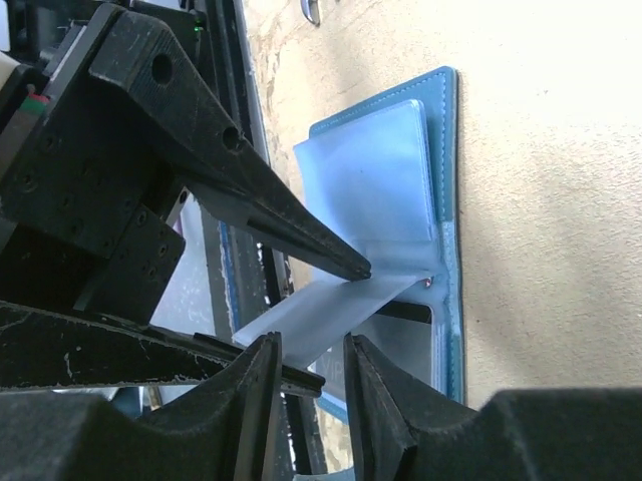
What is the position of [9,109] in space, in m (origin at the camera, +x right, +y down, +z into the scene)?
(-0.076, -0.032, 0.104)

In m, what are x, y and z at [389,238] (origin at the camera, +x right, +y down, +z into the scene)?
(0.029, -0.001, 0.187)

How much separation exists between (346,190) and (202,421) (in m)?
0.15

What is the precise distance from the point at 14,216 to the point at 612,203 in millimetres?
155

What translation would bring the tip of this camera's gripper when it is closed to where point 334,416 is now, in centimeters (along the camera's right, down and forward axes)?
(1.1, 5.8, 8.9)

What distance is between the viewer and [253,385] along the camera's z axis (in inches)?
3.64

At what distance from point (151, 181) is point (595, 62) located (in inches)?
5.79

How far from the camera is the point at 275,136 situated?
30.0cm

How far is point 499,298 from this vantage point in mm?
150

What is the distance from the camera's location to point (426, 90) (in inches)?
6.64

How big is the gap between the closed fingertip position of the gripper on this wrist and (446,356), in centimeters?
5.4

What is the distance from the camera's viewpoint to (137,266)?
0.516 feet

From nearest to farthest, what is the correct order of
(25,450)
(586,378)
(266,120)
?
(25,450) → (586,378) → (266,120)

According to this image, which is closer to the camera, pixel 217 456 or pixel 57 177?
pixel 217 456

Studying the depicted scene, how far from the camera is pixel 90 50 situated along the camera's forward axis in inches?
4.23

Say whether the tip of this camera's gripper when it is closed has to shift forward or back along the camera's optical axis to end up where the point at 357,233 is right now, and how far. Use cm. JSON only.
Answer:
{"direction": "forward", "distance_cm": 6.0}

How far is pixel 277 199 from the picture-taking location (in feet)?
0.49

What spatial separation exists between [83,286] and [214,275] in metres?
0.26

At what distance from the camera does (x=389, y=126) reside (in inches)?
6.96

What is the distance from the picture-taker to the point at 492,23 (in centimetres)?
15.1

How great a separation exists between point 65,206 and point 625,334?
15.5cm

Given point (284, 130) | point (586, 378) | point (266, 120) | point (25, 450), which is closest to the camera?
point (25, 450)

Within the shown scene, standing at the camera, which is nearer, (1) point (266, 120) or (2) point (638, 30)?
(2) point (638, 30)

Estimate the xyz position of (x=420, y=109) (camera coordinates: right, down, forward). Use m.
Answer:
(0.037, -0.049, 0.164)

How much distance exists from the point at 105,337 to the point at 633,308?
14.2cm

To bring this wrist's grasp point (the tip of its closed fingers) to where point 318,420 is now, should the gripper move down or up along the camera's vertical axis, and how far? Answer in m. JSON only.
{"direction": "down", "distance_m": 0.070}

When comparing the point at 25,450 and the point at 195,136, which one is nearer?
the point at 25,450
